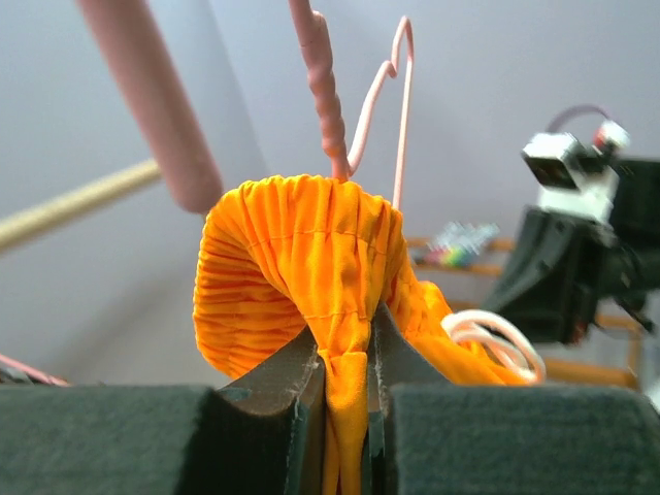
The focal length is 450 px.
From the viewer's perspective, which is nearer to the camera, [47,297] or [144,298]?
[47,297]

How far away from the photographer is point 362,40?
812mm

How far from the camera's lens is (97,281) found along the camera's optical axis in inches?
29.43

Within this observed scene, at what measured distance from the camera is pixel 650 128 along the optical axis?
24.52 inches

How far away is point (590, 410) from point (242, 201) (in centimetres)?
9.5

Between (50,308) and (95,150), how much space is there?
25.4 centimetres

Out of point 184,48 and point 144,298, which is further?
point 184,48

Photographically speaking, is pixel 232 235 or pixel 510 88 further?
pixel 510 88

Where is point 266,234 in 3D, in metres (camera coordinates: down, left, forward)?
(-0.003, 0.015, 0.111)

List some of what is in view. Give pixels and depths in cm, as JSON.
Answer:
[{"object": "elastic waistband", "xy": [286, 248], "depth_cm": 10.8}]

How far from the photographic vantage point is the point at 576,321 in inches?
12.40

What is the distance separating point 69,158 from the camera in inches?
28.32

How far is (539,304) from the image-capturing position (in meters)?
0.315

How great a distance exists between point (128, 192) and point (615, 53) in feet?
2.362

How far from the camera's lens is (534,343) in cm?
32.5

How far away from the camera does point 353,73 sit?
2.794 ft

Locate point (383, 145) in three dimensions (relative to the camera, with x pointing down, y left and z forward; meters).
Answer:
(-0.203, -0.108, 0.889)

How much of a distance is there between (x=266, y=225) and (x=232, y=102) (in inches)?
37.43
